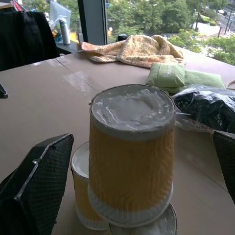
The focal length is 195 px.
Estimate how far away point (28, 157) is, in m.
0.072
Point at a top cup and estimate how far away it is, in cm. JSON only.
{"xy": [132, 152], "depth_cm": 9.4}
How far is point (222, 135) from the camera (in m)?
0.092
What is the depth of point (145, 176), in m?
0.101
